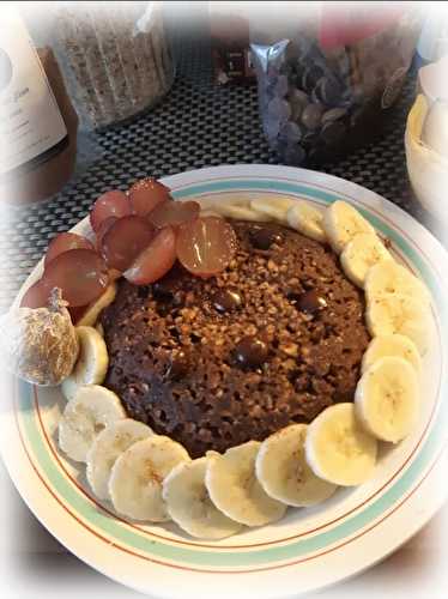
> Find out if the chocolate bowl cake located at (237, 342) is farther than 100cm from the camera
no
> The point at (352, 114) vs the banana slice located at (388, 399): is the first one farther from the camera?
yes
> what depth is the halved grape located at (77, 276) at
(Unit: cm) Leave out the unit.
49.1
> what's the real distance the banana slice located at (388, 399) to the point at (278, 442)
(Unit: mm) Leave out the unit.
50
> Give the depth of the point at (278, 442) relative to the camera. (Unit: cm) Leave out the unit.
43.4
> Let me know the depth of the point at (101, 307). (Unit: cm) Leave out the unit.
49.8
